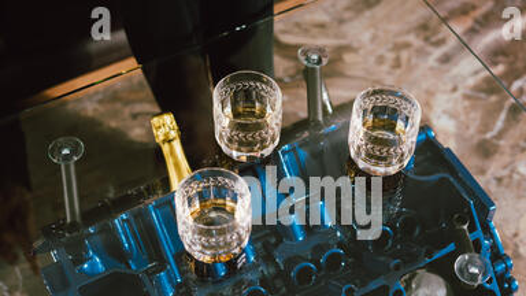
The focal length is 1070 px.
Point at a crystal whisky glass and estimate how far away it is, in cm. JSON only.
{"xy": [214, 214], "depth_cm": 126.6}
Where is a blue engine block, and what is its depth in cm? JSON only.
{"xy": [277, 282], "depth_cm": 127.5}
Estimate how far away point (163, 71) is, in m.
1.443
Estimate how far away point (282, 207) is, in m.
1.312
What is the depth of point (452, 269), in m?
1.286
